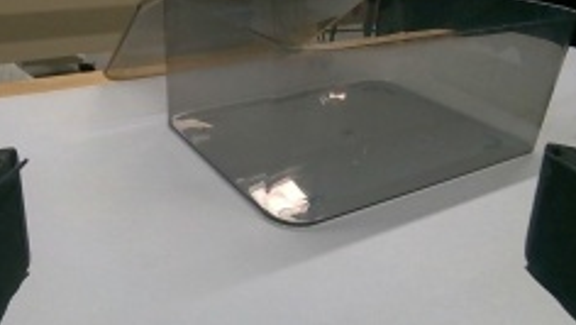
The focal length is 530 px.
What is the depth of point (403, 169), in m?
0.300
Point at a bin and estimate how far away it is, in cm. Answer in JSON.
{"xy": [362, 86], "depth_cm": 25.8}
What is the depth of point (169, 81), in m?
0.369
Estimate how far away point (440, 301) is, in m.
0.232
